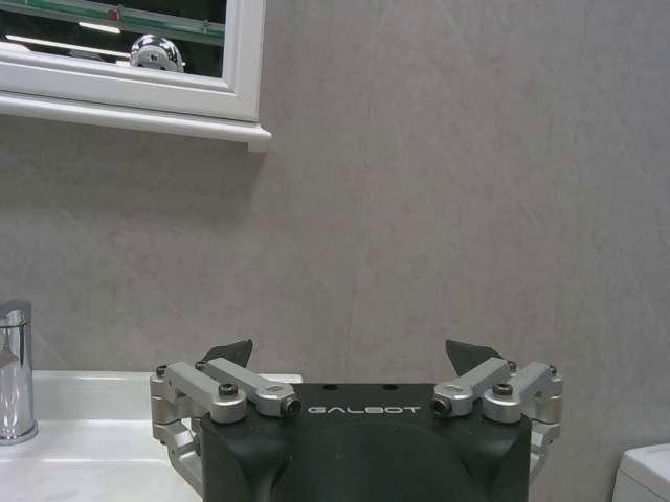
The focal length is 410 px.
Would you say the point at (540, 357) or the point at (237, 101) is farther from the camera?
point at (540, 357)
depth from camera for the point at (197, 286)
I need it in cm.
66.8
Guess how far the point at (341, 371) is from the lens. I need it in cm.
73.7
